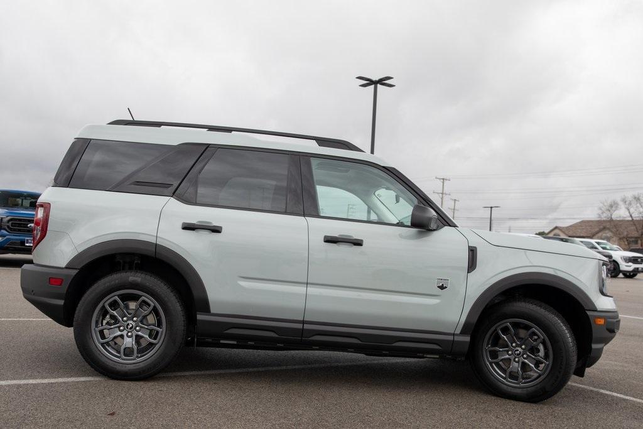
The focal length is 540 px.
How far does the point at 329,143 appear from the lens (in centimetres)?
470

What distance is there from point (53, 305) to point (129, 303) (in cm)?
58

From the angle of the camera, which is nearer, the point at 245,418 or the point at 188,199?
the point at 245,418

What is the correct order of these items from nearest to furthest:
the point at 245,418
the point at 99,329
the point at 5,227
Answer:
the point at 245,418, the point at 99,329, the point at 5,227

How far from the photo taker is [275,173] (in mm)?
4461

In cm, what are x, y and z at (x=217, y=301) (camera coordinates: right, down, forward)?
(-81, 67, 418)

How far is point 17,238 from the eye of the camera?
39.5ft

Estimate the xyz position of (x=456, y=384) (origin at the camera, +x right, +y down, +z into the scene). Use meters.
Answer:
(1.18, 1.49, 4.70)

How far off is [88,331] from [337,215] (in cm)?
213

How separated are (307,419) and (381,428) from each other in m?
0.48

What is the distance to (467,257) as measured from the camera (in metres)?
4.27

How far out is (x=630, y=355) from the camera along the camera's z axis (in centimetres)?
627

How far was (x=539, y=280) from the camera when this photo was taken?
14.0ft

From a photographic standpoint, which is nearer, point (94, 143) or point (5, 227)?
point (94, 143)

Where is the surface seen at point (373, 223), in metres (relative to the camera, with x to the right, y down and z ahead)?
(0.41, 0.08, 4.29)

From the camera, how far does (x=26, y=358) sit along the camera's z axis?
4637mm

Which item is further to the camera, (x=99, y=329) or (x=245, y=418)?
(x=99, y=329)

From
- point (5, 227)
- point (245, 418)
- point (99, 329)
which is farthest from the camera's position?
point (5, 227)

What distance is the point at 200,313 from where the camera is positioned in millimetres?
4195

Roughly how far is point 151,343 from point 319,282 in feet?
4.62

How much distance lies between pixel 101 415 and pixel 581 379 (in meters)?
4.28

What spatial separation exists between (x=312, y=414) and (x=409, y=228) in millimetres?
1588

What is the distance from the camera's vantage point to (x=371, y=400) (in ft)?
13.3
